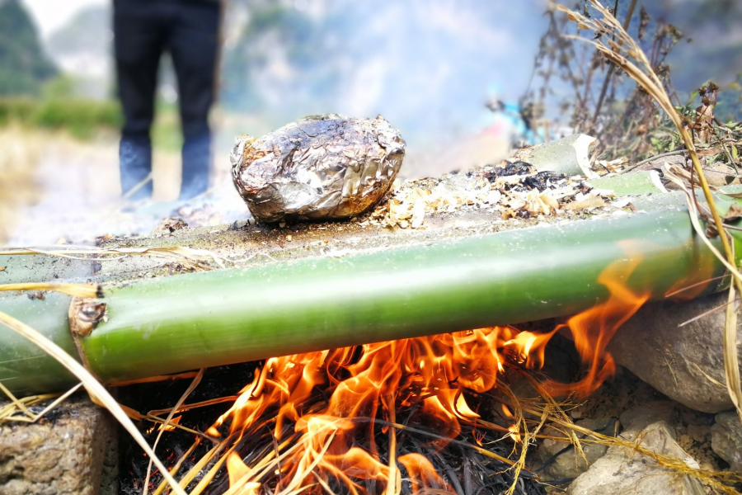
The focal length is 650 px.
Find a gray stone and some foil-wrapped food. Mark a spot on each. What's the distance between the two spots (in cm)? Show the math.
Gray stone: at (570, 454), depth ≈ 49.2 cm
Foil-wrapped food: at (316, 168), depth ≈ 49.5 cm
Difference in the image plane ≈ 28.9 cm
Depth difference = 49.5 − 49.2 = 0.3 cm
Straight-line distance = √(difference in the image plane² + depth difference²) = √(28.9² + 0.3²) = 28.9 cm
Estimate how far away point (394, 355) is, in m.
0.505
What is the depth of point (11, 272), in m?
0.491
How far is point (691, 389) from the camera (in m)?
0.457
